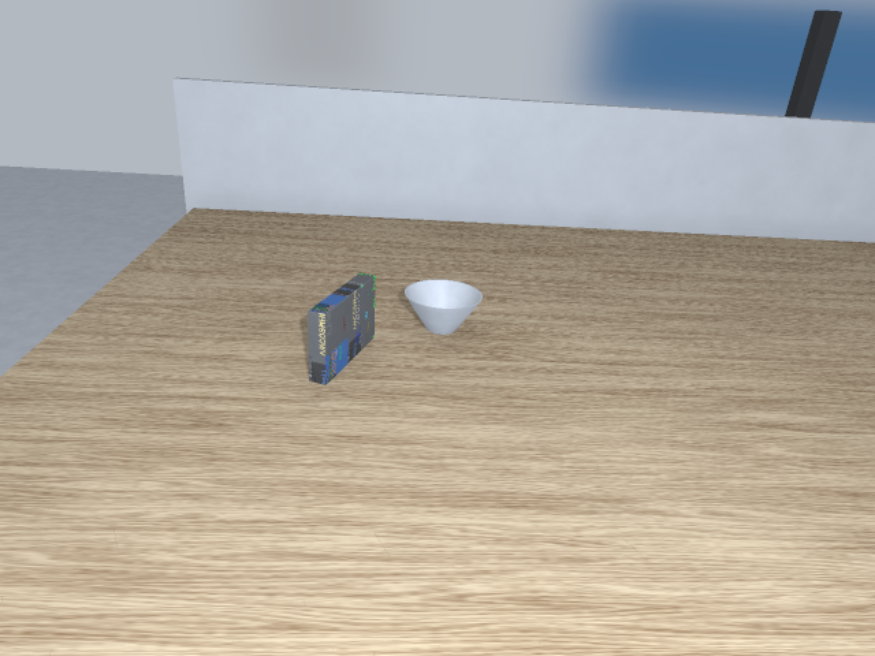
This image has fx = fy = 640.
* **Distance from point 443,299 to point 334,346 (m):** 0.18 m
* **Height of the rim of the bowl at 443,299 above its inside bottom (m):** 0.04 m
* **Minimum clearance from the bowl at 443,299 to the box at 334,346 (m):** 0.04 m
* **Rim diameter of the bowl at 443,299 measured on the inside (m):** 0.08 m
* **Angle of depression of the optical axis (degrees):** 25 degrees
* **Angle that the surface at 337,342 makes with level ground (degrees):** 90 degrees
